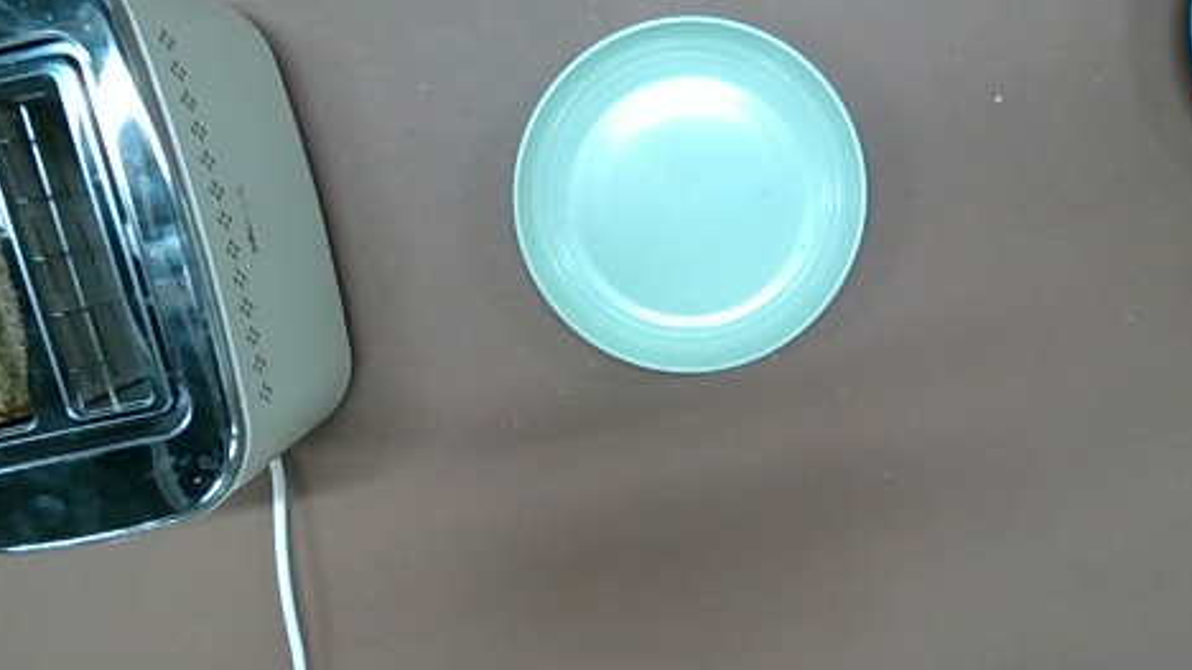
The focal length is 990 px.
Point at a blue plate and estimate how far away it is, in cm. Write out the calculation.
Position in the image: (694, 166)
Edge pixels: (690, 19), (690, 370)
Size in the image = 370 − 19 = 351 px
Actual size ≈ 19.8 cm
Distance = focal length × actual size / size in the image = 990 × 19.8 / 351 = 55.8 cm
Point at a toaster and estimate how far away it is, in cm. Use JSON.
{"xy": [105, 108], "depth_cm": 39.2}
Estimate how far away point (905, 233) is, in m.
0.58
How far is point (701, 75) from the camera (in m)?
0.56
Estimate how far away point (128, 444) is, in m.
0.42
